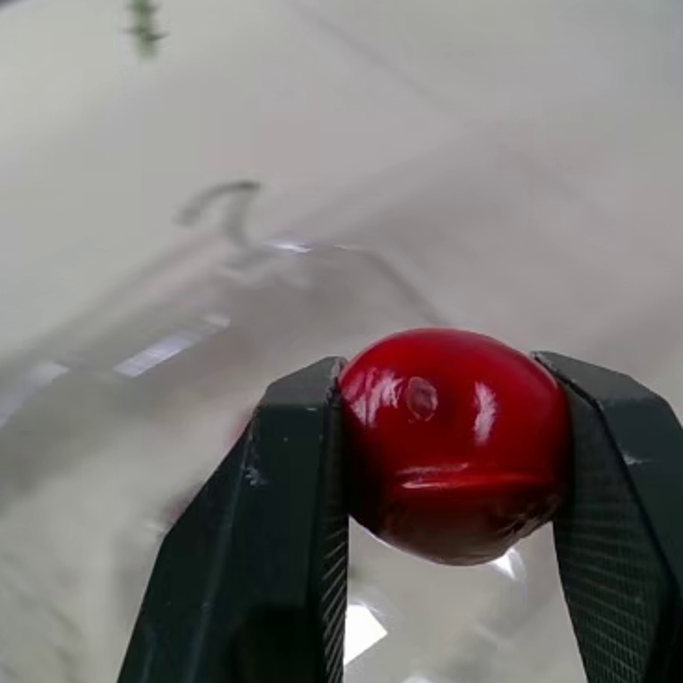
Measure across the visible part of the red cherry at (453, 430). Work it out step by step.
Real size ~ 2.7 cm
Edges: (453, 331), (453, 563)
Size in the image = 563 - 331 = 232 px
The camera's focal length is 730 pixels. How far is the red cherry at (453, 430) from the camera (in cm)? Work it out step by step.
Depth = focal length * real size / size in the image = 730 * 2.7 / 232 = 8.5 cm
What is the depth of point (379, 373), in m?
0.09
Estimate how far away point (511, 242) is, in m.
0.34
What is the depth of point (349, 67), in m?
0.47
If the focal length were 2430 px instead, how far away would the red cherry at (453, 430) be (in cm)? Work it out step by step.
Depth = focal length * real size / size in the image = 2430 * 2.7 / 232 = 28.3 cm
